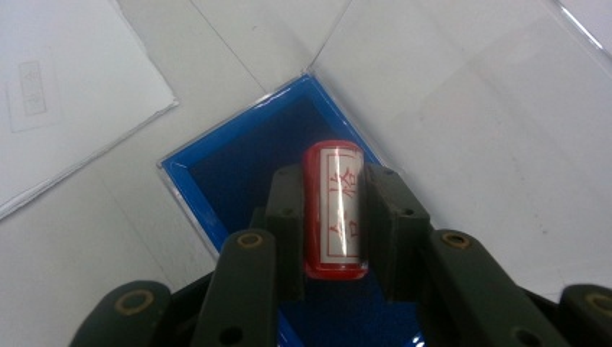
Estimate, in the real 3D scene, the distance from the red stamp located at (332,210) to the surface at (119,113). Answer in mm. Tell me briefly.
From the red stamp located at (332,210) to the surface at (119,113) it is 128 mm.
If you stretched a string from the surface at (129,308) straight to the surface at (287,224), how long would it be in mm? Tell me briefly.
The surface at (129,308) and the surface at (287,224) sit about 35 mm from each other.
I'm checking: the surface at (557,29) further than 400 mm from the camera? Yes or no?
no
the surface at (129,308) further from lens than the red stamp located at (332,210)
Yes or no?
no
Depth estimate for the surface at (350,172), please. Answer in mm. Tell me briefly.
In this image, the depth of the surface at (350,172) is roughly 93 mm.
